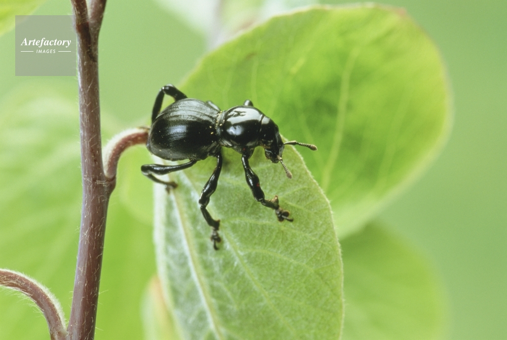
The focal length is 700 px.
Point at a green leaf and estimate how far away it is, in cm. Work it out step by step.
Pixel: (340, 98)
Edge pixels: (232, 41), (439, 148)
Size in pixels = √((439 − 232)² + (148 − 41)²) = 233 px
Real size ≈ 2.2 cm
Depth = focal length × real size / size in pixels = 700 × 2.2 / 233 = 6.6 cm
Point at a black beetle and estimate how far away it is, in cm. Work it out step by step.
Pixel: (209, 139)
Edge pixels: (151, 120), (291, 175)
Size in pixels = √((291 − 151)² + (175 − 120)²) = 150 px
Real size ≈ 1.4 cm
Depth = focal length × real size / size in pixels = 700 × 1.4 / 150 = 6.5 cm
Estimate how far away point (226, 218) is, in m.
0.058
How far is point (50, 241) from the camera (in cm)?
7.6
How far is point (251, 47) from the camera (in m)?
0.060
